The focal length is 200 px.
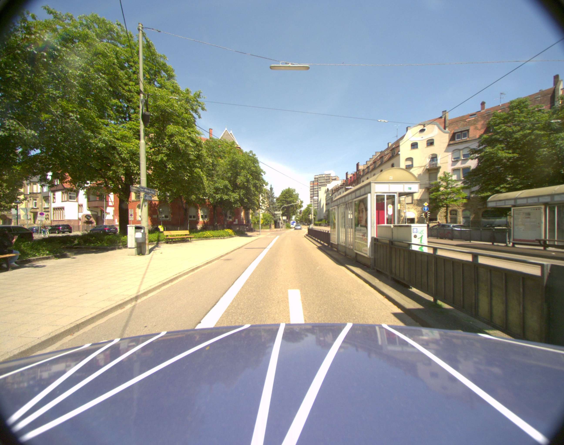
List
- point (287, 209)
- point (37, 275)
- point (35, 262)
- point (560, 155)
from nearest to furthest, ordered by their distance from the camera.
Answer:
point (37, 275) → point (35, 262) → point (560, 155) → point (287, 209)

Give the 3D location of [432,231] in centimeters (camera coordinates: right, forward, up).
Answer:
(1254, 1664, -60)

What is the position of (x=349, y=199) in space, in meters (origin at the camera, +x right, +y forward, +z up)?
(2.57, 7.64, 0.97)

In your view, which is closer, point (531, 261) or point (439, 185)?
point (531, 261)

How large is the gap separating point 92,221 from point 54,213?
9711 millimetres

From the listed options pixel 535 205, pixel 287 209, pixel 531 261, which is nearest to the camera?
pixel 531 261

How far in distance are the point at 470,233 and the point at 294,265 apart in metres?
13.3

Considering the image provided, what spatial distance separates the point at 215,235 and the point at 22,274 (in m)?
11.9

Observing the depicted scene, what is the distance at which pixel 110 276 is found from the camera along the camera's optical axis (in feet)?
19.4

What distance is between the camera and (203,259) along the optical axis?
350 inches

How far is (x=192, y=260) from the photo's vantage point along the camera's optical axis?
862cm

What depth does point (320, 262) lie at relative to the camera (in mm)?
8147

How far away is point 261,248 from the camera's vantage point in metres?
13.6

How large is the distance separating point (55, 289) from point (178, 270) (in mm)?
2814

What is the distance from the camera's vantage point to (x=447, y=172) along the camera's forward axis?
3139cm

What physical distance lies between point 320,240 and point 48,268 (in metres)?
13.3

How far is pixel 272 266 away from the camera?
25.2 feet

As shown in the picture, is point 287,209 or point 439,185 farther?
point 287,209

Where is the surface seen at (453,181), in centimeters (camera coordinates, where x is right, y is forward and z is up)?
(2957, 3442, 743)

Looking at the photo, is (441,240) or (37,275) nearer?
(37,275)

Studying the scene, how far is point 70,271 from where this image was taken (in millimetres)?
6280

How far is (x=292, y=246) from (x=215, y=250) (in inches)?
203

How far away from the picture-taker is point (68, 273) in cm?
602
